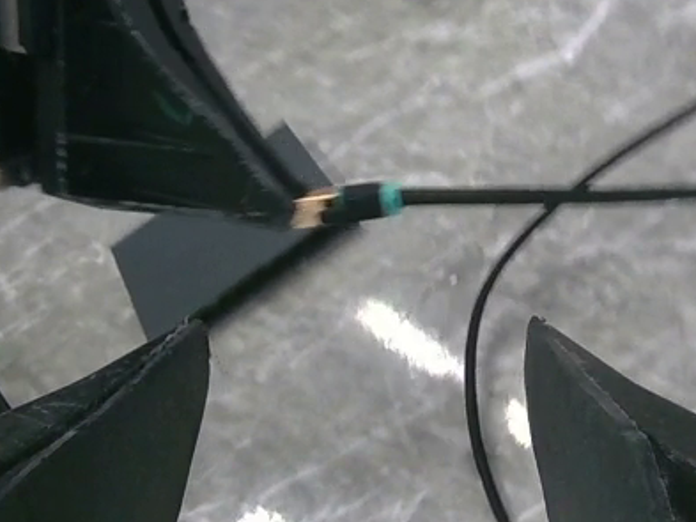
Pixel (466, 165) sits 467 mm from the camera.
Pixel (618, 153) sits 426 mm from the camera.
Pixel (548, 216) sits 423 mm from the camera.
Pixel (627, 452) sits 81 mm from the camera.
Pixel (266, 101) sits 574 mm from the camera.
